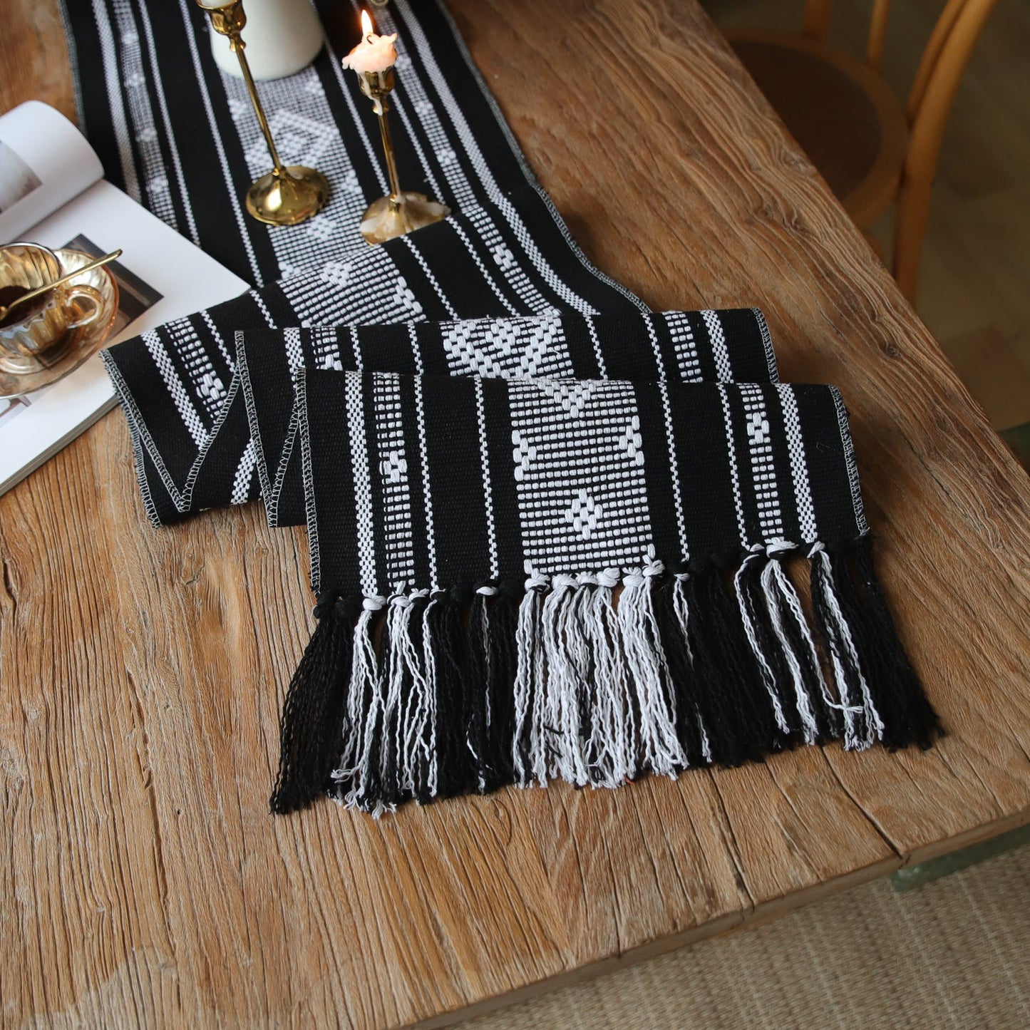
Depth estimate for the tall gold candle holder seen at (398, 200), please. Report lengths in cm. Round it.
Answer: 96 cm.
